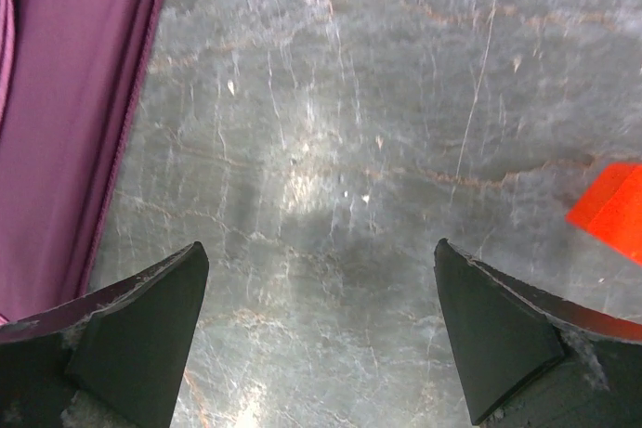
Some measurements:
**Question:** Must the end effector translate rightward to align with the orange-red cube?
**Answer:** Yes

